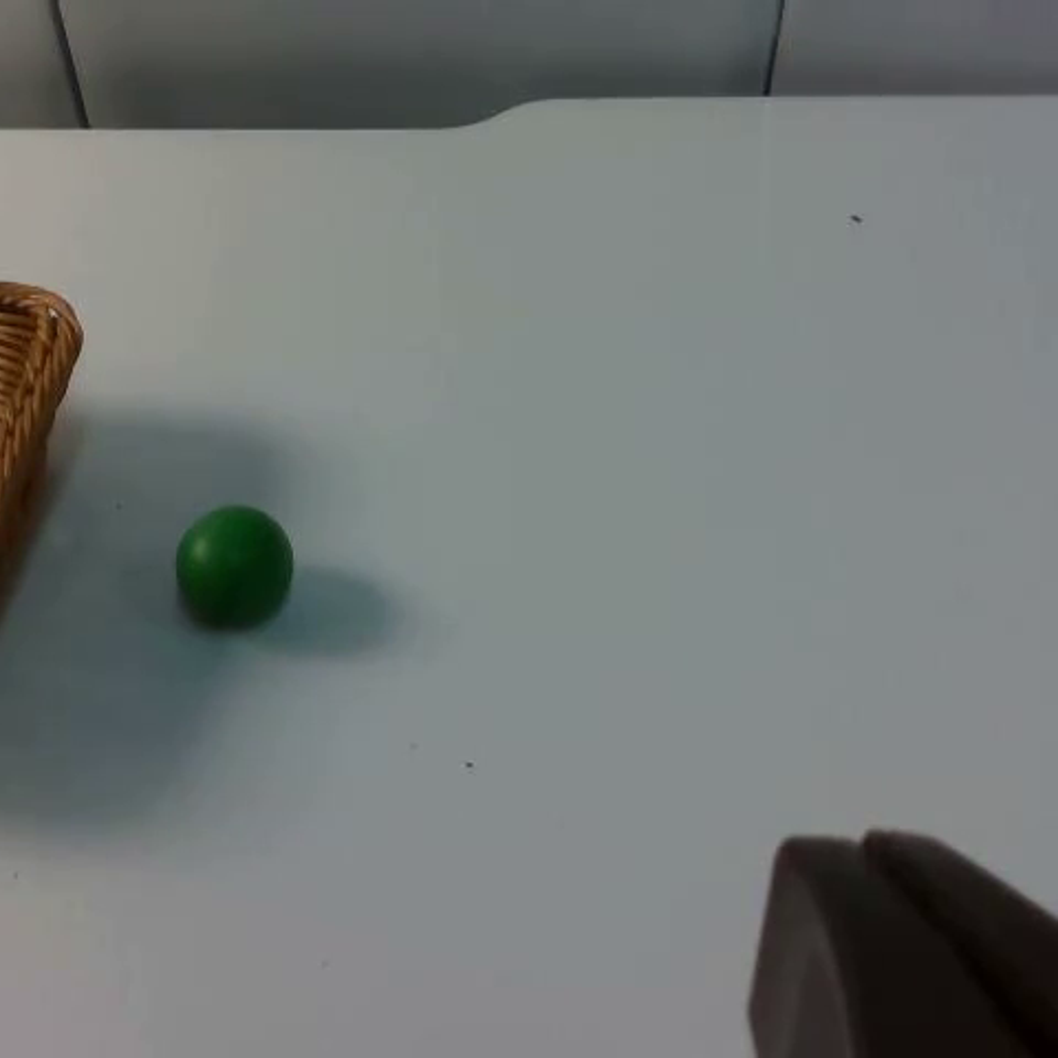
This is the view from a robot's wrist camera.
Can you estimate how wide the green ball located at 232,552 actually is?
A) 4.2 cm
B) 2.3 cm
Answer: A) 4.2 cm
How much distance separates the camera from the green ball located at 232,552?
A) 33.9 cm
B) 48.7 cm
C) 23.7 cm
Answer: B) 48.7 cm
